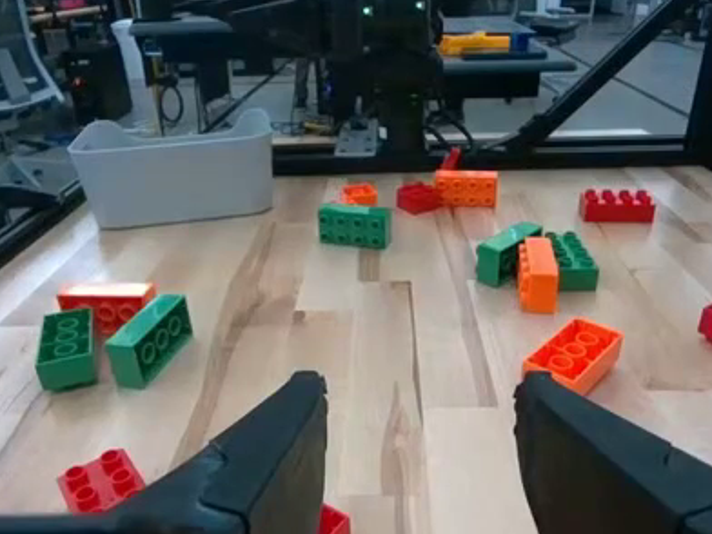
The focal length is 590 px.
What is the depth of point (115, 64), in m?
4.525
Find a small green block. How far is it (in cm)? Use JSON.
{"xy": [66, 351], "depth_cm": 36.0}
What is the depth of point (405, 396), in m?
0.345
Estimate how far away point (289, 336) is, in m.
0.407
